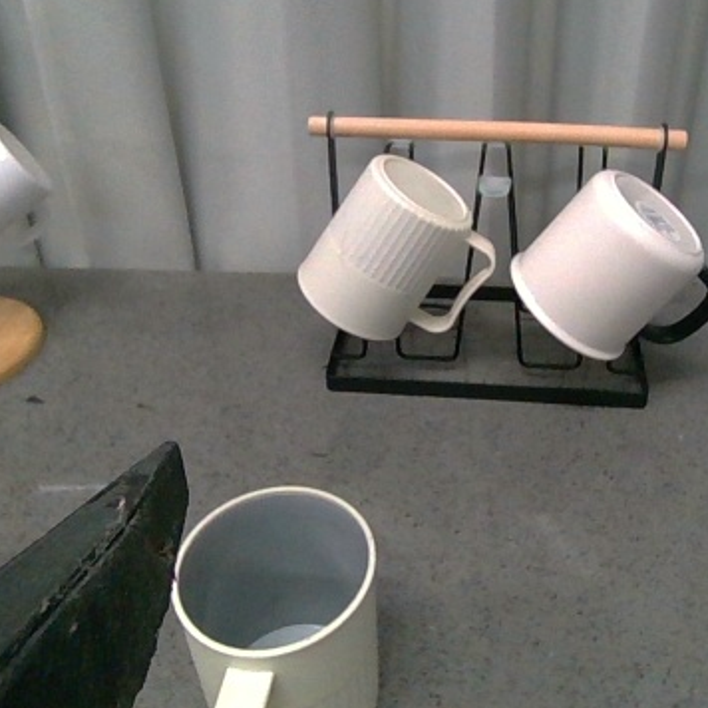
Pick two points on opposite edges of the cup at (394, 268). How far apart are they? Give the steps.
True size ≈ 11.6 cm
Endpoints: (350, 333), (451, 188)
Apparent size = √((451 - 350)² + (333 - 188)²) = 177 px
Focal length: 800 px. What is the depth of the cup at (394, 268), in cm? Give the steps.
Distance = focal length × true size / apparent size = 800 × 11.6 / 177 = 52.4 cm
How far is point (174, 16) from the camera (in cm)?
60.7
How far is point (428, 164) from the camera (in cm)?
57.8
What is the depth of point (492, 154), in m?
0.562
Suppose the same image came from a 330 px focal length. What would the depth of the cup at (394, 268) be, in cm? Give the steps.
Distance = focal length × true size / apparent size = 330 × 11.6 / 177 = 21.6 cm
